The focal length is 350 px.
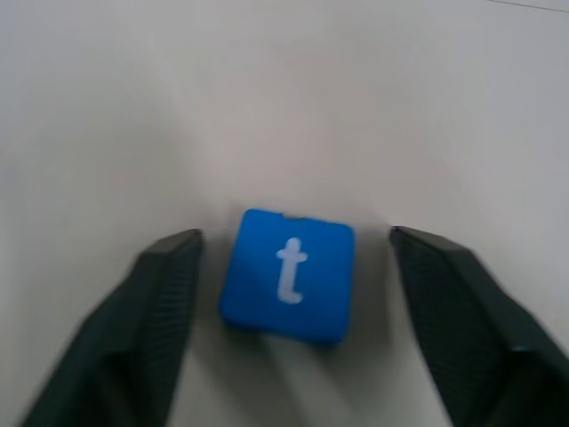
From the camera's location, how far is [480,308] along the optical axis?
0.205 ft

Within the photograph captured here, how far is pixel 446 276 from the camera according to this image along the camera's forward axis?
0.235 feet

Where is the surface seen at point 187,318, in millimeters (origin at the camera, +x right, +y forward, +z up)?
(-22, 84, -25)

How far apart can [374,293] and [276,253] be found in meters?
0.032

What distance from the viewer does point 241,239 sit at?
0.318 feet

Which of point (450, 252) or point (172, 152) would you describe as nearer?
point (450, 252)

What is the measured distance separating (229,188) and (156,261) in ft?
0.152

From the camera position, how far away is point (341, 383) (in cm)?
9.1

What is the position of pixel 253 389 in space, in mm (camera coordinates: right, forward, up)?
(-7, 90, -45)

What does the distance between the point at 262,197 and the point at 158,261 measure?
0.158 ft

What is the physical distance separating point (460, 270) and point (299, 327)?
39 millimetres

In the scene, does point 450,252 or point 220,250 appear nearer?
point 450,252

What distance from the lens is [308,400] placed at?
8.9 centimetres

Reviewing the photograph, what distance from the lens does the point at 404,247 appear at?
95mm

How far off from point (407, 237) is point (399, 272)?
1.1cm

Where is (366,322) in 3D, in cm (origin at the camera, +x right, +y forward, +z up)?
(2.5, 9.9, -3.1)

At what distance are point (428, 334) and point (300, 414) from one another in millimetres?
37

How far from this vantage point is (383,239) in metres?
0.109

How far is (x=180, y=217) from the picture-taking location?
0.359 ft

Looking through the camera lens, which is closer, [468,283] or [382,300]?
[468,283]

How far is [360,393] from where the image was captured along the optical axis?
89mm
